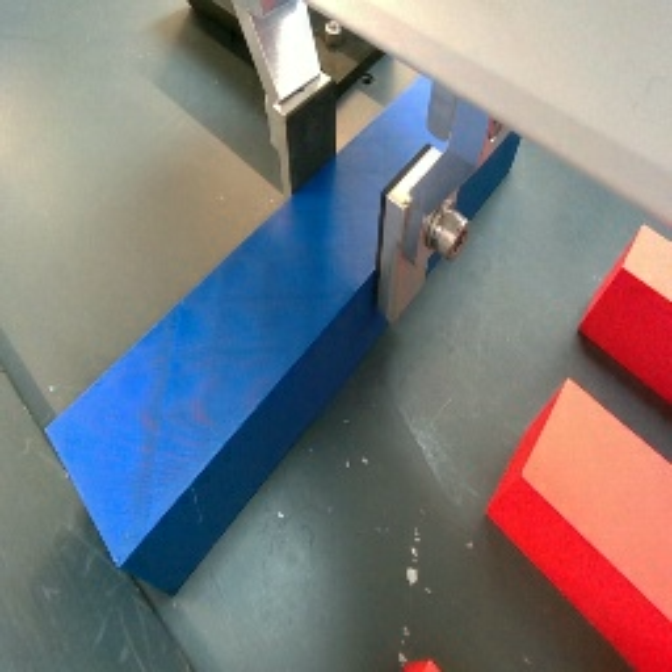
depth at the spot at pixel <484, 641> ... 4.7 in
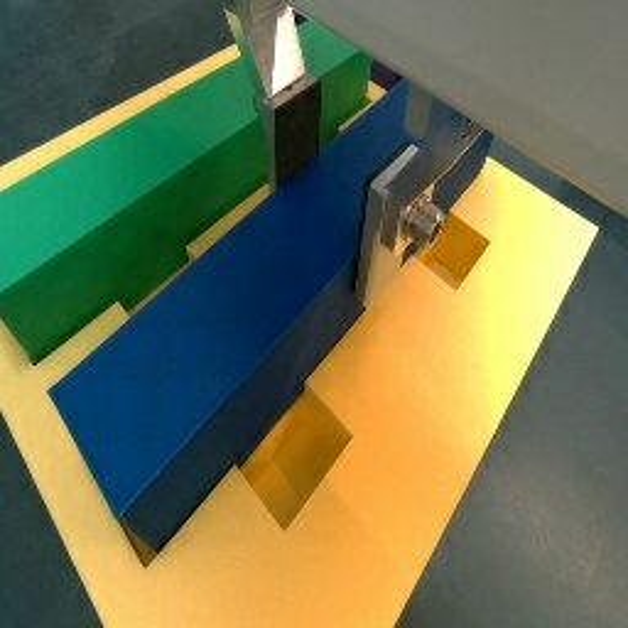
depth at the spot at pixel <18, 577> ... 6.0 in
